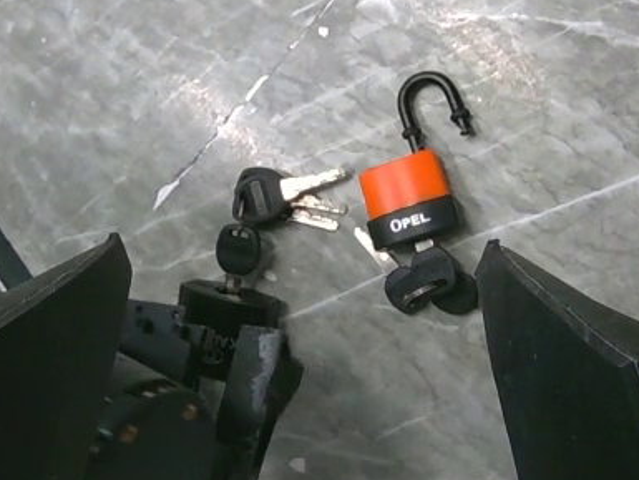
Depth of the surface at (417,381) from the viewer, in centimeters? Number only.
35.0
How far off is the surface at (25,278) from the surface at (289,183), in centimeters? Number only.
21.3
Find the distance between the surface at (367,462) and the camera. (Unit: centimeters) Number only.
36.3
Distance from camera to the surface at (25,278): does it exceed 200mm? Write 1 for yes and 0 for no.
1
